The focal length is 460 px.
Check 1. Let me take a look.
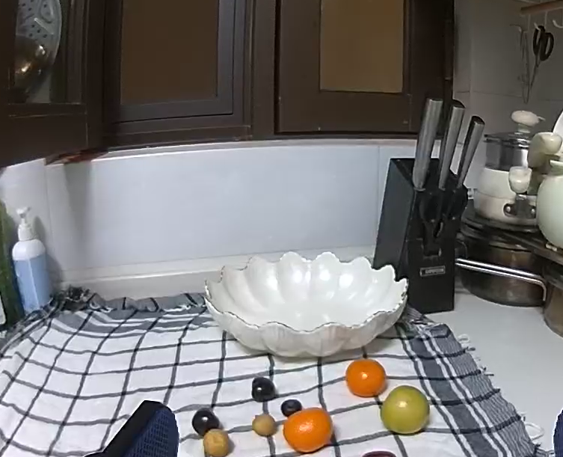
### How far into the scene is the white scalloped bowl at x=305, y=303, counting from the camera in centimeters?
72.0 centimeters

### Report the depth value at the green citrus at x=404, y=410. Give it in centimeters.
39.5 centimeters

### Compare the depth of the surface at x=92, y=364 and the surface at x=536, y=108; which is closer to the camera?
the surface at x=92, y=364

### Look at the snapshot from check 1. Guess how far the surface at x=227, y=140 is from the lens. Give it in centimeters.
83.2 centimeters

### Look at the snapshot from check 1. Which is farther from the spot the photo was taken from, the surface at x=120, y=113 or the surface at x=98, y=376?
the surface at x=120, y=113

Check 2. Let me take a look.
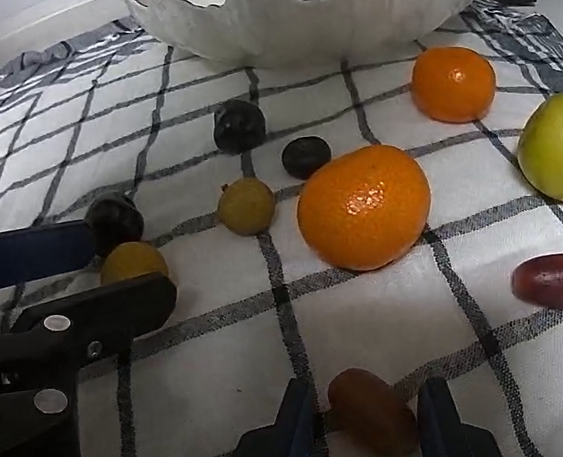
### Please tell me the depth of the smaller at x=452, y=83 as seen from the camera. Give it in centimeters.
21.2 centimeters

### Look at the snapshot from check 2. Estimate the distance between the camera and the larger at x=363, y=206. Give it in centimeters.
14.4 centimeters

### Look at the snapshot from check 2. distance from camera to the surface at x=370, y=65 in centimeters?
28.8 centimeters

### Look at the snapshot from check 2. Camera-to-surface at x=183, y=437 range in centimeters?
12.9 centimeters

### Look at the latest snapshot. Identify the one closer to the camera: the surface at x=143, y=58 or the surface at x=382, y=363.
the surface at x=382, y=363

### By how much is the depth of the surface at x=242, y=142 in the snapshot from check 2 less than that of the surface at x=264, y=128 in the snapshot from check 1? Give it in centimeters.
61.5 centimeters

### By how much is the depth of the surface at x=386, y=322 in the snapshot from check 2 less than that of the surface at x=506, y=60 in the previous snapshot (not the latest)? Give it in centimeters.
63.8 centimeters

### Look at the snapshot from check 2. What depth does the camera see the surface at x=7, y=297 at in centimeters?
18.5 centimeters

